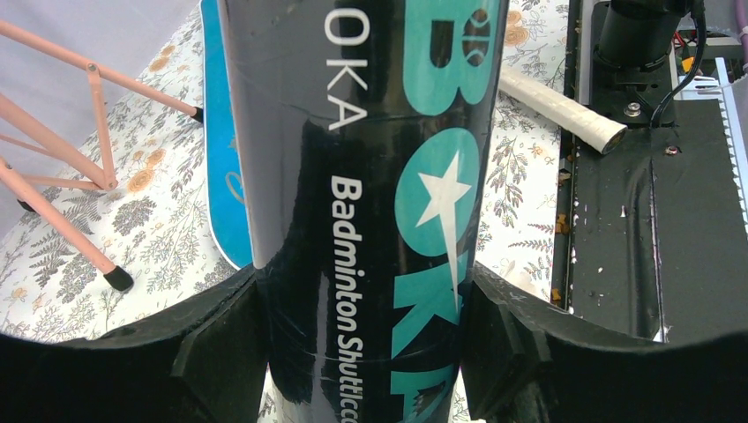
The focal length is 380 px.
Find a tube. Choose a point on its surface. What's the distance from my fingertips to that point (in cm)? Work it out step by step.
Where the fingertips would meet: pixel (370, 263), depth ≈ 14.9 cm
Tube: pixel (364, 77), depth ≈ 6.6 cm
Ahead = object depth − fingertip depth = 6.6 − 14.9 = -8.3 cm
Right of the fingertips ≈ 0.0 cm
Down from the fingertips ≈ -4.3 cm
Distance = √(ahead² + right² + down²) = √((-8.3)² + 0.0² + (-4.3)²) = 9.3 cm
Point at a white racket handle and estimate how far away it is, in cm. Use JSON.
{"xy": [598, 131], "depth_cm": 34.4}
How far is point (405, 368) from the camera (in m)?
0.098
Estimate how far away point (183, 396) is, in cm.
7.3
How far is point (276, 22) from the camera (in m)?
0.065
